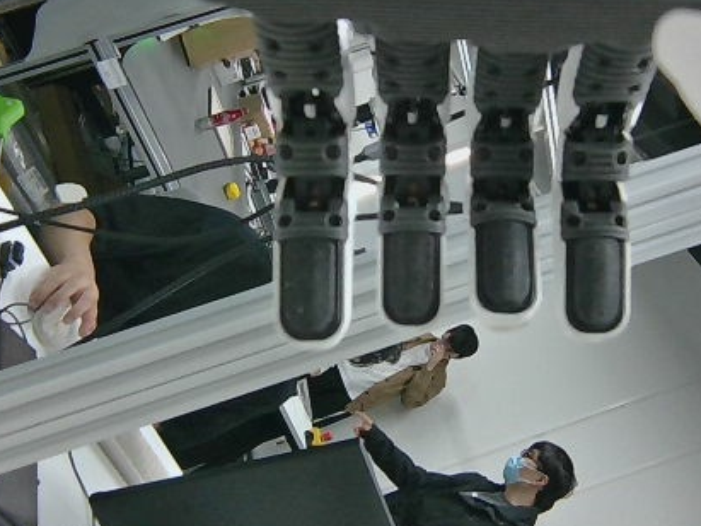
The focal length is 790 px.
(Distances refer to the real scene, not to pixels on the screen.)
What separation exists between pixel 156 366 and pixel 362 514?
50.6cm

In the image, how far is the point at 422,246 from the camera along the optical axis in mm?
194

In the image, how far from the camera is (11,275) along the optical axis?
3.781ft

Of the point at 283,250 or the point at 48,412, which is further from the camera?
the point at 48,412

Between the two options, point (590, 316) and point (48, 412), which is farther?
point (48, 412)

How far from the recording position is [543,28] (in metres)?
0.088

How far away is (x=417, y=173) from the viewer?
0.625 feet

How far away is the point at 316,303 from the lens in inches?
6.88

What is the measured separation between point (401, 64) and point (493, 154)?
3.4 centimetres

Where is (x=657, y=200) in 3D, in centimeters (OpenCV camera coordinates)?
(20.8, -4.2, 51.9)

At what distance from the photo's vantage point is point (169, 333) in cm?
51.6

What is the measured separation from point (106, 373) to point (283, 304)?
369 mm

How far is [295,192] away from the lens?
0.582ft

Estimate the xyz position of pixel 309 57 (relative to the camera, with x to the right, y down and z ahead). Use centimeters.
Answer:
(-0.8, -4.1, 15.7)

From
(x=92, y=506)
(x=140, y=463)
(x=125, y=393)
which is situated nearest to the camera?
(x=125, y=393)

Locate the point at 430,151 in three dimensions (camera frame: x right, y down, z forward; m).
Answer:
(0.019, -0.027, 0.187)

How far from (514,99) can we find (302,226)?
2.21 inches

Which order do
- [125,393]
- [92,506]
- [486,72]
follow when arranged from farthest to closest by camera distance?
[92,506] → [125,393] → [486,72]

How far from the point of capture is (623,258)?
0.603ft

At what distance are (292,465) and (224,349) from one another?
423 mm

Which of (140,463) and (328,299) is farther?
(140,463)

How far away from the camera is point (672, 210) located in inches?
20.53
